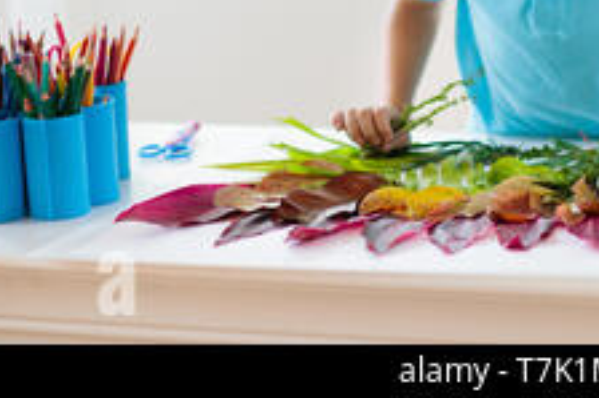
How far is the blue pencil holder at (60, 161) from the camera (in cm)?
253.7
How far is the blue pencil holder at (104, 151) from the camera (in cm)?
259.3
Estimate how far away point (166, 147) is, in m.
2.779
